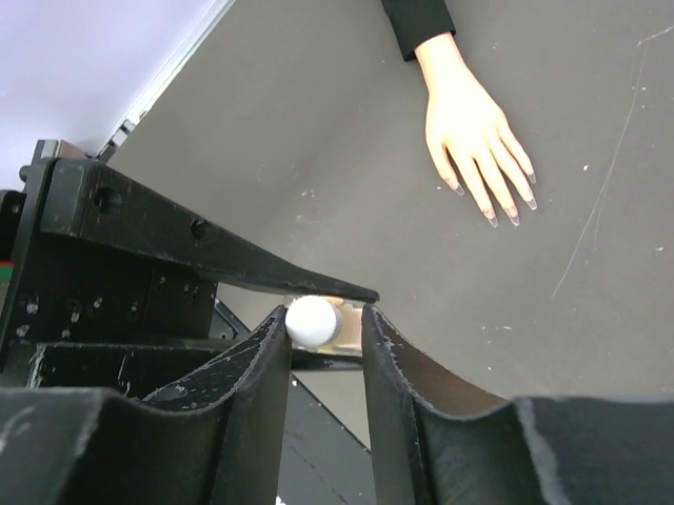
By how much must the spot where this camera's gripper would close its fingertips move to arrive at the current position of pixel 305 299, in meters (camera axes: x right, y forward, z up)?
(-0.008, 0.005, 0.004)

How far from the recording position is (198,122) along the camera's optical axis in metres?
0.582

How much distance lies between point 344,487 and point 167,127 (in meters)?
0.532

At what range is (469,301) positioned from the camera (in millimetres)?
468

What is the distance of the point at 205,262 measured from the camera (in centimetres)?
13.9

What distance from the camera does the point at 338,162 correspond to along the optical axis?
525mm

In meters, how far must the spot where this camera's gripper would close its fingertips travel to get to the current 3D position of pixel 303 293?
0.016

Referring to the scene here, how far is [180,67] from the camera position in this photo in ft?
1.980

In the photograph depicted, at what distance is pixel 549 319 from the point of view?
0.446m

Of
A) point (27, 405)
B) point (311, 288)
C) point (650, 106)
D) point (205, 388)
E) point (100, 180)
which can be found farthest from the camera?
point (650, 106)

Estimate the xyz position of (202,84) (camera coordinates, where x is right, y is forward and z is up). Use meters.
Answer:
(-0.192, 0.587, 0.245)

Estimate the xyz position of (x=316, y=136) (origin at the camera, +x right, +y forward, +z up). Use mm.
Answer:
(-27, 536, 156)

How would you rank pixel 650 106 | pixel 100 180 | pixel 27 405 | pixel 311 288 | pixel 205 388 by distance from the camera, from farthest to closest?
pixel 650 106 > pixel 311 288 > pixel 100 180 > pixel 205 388 > pixel 27 405

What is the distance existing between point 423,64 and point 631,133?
9.53 inches

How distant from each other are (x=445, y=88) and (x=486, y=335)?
280 mm

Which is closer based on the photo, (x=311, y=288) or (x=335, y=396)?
(x=311, y=288)

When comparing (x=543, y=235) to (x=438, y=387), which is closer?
(x=438, y=387)

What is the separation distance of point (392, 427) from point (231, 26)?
64.7 centimetres

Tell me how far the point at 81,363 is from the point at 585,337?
0.470m

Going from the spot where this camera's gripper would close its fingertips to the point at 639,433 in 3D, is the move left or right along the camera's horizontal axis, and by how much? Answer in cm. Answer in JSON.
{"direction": "right", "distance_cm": 2.8}

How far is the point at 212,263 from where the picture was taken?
14.0 cm

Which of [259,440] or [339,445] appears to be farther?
[339,445]

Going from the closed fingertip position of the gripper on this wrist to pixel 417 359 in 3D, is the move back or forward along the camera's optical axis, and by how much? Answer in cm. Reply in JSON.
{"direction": "back", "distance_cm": 5.3}

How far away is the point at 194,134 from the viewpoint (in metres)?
0.581

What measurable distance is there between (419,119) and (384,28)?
13.6cm

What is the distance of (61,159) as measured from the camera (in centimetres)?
11.3

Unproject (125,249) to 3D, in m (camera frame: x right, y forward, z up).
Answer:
(-0.061, 0.119, 0.002)
